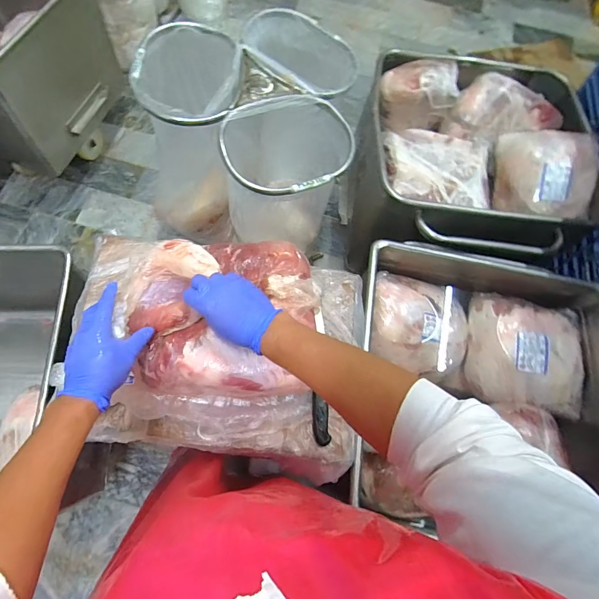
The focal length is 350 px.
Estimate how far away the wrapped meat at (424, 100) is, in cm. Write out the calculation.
Edges: (379, 94), (459, 94)
True size ~ 26.2 cm
Apparent size = 459 - 379 = 80 px
Depth = focal length * true size / apparent size = 350 * 26.2 / 80 = 114.6 cm
